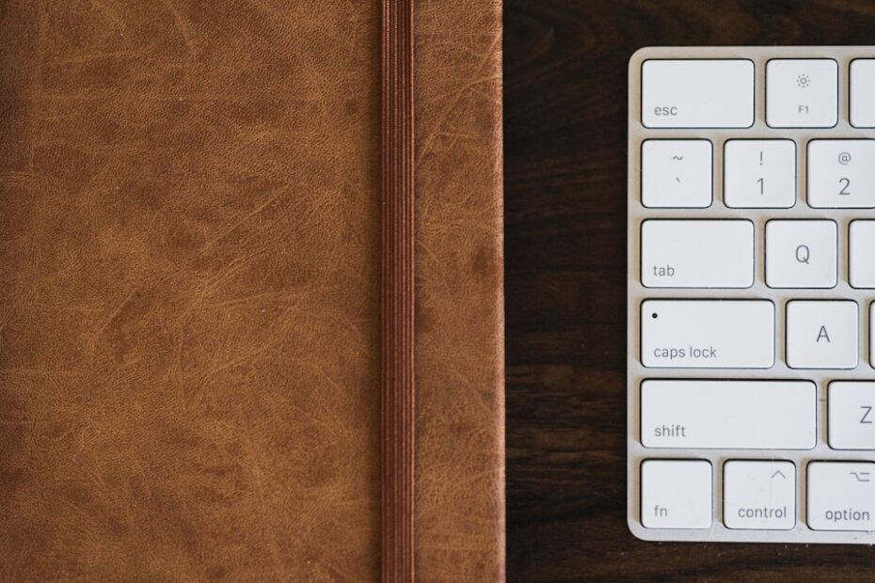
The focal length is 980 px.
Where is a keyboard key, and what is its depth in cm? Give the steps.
Pixel: (727, 414)
Edges: (641, 412), (816, 416)
Size in pixels = √((816 − 641)² + (416 − 412)²) = 175 px
Actual size ≈ 4.1 cm
Depth = focal length × actual size ÷ size in pixels = 980 × 4.1 ÷ 175 = 23.0 cm
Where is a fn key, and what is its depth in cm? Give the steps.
Pixel: (676, 494)
Edges: (641, 490), (710, 497)
Size in pixels = √((710 − 641)² + (497 − 490)²) = 69 px
Actual size ≈ 1.6 cm
Depth = focal length × actual size ÷ size in pixels = 980 × 1.6 ÷ 69 = 22.7 cm
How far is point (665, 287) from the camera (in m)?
0.229
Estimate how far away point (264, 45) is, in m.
0.209
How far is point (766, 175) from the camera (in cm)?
22.7
